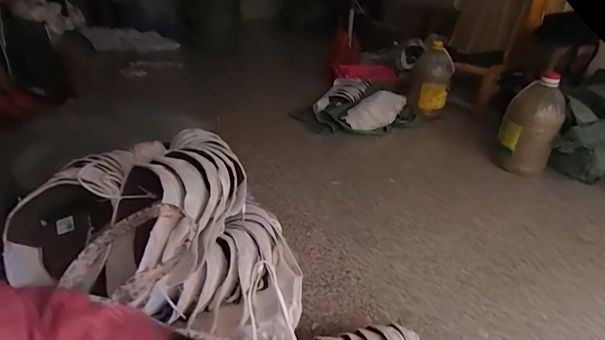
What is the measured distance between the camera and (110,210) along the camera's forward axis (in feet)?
2.01

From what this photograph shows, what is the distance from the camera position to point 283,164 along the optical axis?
4.582 ft

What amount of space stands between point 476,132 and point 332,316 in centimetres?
122.1

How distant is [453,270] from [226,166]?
2.524ft

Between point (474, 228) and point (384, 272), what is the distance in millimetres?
387

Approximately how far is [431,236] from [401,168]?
40.8 cm

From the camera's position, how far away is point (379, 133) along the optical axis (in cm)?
171.7

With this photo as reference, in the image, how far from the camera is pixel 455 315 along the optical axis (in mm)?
972

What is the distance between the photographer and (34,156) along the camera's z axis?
115.4cm

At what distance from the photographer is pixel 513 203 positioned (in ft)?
4.56

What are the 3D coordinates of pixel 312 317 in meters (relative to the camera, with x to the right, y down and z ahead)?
(0.025, 0.357, 0.940)

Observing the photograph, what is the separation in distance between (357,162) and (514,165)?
0.62 meters

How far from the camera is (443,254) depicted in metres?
1.15

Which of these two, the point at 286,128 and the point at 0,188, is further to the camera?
the point at 286,128

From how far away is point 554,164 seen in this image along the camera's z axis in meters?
1.54

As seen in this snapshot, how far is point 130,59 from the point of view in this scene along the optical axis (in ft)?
5.75

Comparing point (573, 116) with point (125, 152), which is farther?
point (573, 116)

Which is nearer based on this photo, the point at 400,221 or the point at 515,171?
the point at 400,221

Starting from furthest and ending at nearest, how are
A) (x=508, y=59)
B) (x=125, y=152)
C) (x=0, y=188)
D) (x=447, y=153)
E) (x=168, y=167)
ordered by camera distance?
(x=508, y=59), (x=447, y=153), (x=0, y=188), (x=125, y=152), (x=168, y=167)

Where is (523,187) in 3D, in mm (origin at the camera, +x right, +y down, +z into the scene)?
(850, 68, 1490)

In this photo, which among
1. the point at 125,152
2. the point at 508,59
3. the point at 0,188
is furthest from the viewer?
the point at 508,59

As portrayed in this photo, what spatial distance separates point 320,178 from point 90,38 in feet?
3.80

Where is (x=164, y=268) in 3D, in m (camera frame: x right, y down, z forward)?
(-0.172, 0.122, 0.481)
